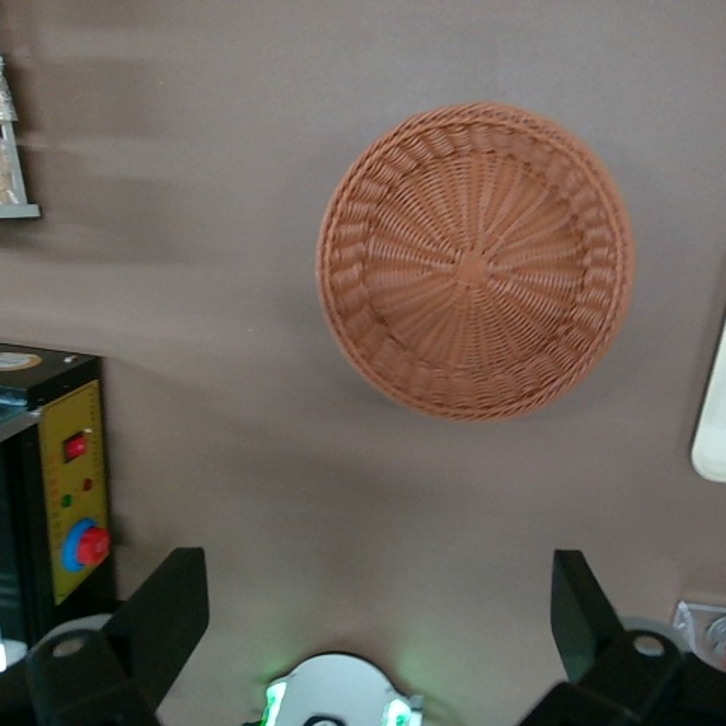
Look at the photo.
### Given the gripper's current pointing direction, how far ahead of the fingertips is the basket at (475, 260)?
43.6 centimetres or so.

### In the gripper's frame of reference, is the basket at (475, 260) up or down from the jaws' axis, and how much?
Go 9.0 centimetres up.

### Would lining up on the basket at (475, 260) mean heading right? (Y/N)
Y

